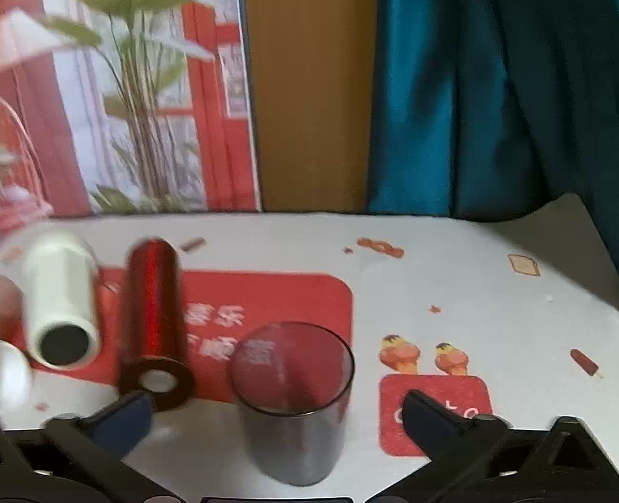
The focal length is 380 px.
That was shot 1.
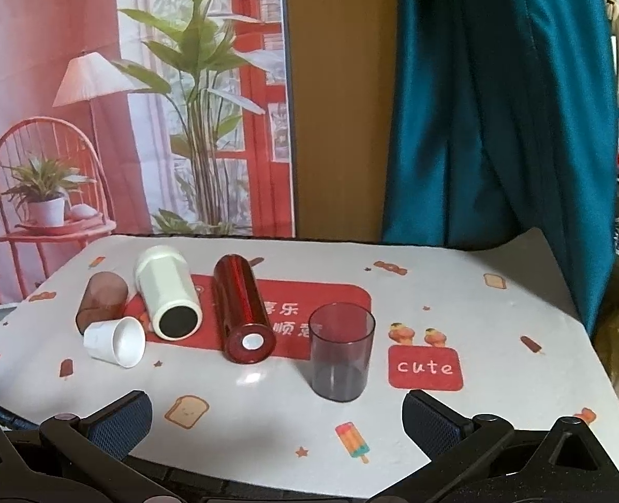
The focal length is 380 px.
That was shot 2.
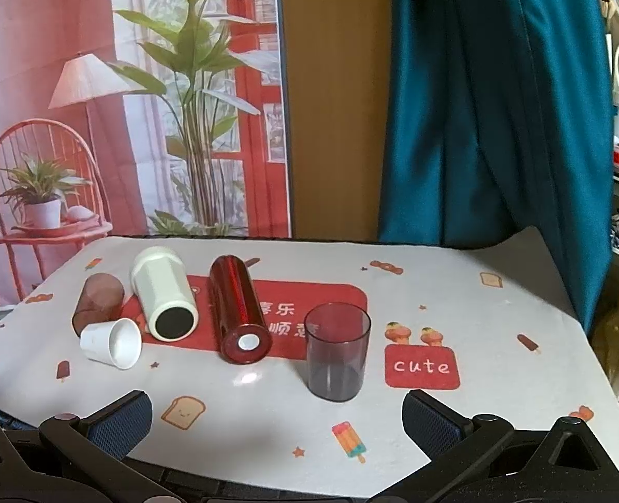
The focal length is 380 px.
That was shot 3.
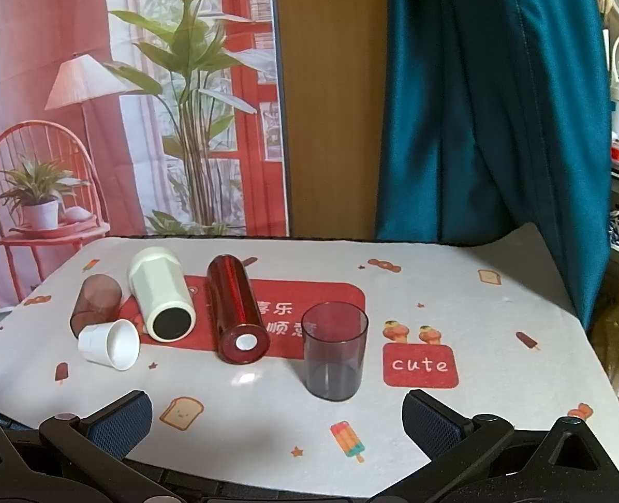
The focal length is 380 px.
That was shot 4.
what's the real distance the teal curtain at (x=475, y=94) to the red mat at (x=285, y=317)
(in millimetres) 442
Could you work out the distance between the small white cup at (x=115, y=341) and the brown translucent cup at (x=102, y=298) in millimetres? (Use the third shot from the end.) 101
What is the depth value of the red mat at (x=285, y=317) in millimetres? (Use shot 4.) 542
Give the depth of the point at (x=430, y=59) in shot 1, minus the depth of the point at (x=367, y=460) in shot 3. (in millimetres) 70
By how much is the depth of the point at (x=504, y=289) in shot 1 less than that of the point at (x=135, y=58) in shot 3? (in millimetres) 379
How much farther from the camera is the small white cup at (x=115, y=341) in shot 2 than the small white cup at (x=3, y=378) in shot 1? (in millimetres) 174
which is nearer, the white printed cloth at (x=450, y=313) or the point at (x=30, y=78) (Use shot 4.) white printed cloth at (x=450, y=313)
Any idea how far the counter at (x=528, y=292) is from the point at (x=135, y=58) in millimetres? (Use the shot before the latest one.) 961
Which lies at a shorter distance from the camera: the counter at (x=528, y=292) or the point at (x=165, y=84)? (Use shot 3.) counter at (x=528, y=292)
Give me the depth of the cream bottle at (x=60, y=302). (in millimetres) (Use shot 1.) 284
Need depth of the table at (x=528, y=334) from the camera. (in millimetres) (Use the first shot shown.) 335
